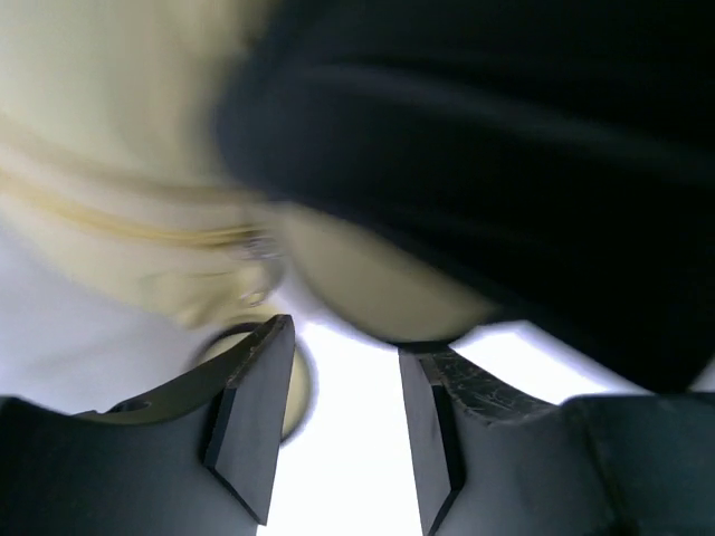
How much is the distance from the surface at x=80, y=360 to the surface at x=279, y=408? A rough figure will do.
0.13 meters
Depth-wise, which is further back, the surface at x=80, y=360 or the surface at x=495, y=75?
The surface at x=80, y=360
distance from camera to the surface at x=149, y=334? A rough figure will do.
0.22 meters
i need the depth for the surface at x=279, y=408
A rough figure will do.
0.13 meters
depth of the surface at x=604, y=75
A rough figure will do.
0.04 meters
